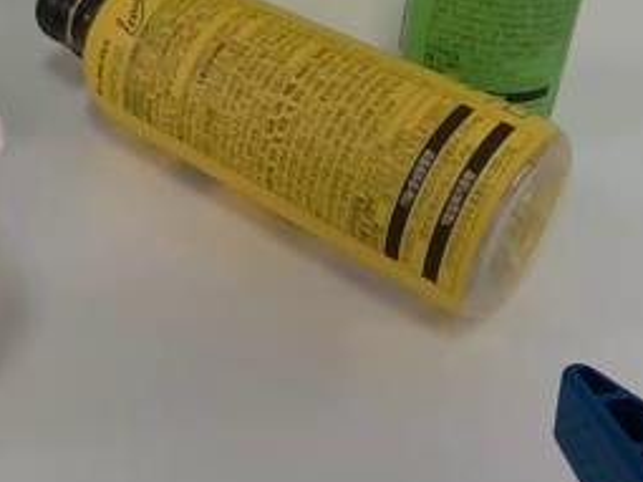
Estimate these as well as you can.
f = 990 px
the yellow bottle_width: 6.1 centimetres.
